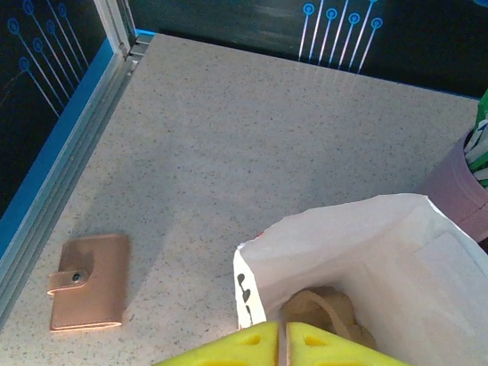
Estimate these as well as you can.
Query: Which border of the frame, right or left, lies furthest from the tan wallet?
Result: Right.
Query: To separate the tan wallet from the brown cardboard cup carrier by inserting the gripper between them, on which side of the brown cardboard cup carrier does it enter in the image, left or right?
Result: Left.
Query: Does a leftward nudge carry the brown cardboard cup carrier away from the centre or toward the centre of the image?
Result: Toward the centre.
